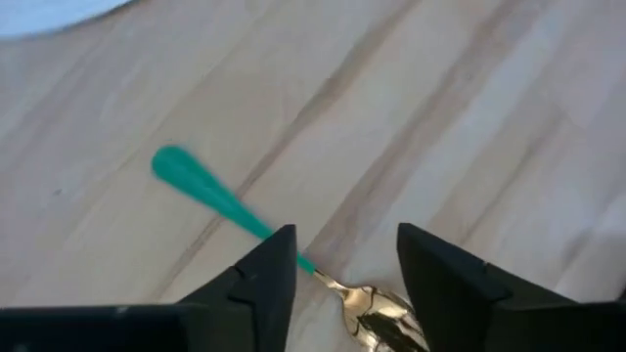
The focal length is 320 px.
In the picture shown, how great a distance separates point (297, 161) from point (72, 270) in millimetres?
130

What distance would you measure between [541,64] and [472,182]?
85 millimetres

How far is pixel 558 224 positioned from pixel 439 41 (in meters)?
0.143

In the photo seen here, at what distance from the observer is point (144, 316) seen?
1.40 inches

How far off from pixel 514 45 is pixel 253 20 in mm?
156

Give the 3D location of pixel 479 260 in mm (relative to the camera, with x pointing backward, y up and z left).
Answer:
(-76, -19, -40)

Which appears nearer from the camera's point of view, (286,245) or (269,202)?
(286,245)

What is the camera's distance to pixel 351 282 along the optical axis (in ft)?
0.611

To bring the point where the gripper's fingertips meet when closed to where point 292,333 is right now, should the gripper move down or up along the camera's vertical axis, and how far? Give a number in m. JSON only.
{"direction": "down", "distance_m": 0.070}

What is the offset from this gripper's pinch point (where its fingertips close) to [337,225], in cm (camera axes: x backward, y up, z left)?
(-7.4, -0.7, -0.3)

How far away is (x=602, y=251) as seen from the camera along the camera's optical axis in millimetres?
214

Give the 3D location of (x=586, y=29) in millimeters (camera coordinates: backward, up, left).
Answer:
(-198, 95, -171)

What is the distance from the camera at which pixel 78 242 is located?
0.531 feet

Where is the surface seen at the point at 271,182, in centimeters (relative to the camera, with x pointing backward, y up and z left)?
(-17.7, -0.1, 2.4)

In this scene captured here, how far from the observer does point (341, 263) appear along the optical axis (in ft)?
0.607

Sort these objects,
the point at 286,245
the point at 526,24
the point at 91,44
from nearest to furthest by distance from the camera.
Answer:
the point at 286,245, the point at 91,44, the point at 526,24

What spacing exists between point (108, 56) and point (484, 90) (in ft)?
0.697

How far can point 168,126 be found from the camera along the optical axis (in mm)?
167

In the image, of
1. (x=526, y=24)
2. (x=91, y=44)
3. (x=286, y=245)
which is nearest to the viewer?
(x=286, y=245)

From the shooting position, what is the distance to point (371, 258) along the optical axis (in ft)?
0.617

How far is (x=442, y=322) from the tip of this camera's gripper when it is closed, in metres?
0.042

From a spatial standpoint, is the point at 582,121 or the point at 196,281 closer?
the point at 196,281

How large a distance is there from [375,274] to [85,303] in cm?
15.8

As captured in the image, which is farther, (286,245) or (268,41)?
(268,41)

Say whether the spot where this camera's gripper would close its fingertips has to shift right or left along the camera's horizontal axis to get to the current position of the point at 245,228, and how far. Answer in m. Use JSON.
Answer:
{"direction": "left", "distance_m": 0.049}

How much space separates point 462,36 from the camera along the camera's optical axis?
0.610ft

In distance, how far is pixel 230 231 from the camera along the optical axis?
174 mm
